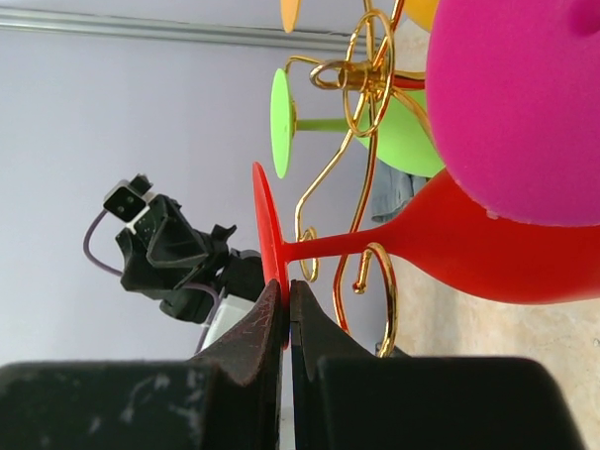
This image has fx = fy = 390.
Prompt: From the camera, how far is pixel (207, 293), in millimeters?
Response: 537 millimeters

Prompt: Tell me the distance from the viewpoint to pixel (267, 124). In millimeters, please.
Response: 891 millimeters

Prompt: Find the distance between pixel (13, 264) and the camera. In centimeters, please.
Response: 80.1 centimeters

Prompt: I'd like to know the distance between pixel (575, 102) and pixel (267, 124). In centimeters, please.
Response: 86.0 centimeters

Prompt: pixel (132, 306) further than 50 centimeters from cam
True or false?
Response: True

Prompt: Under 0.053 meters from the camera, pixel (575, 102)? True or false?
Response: False

